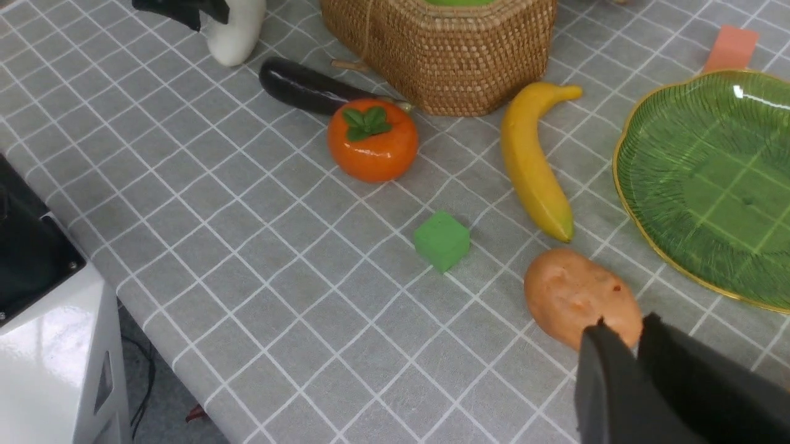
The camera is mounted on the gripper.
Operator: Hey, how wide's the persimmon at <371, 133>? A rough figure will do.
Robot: Approximately 84 mm
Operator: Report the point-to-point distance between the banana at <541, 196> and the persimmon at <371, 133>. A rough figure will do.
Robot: Approximately 162 mm
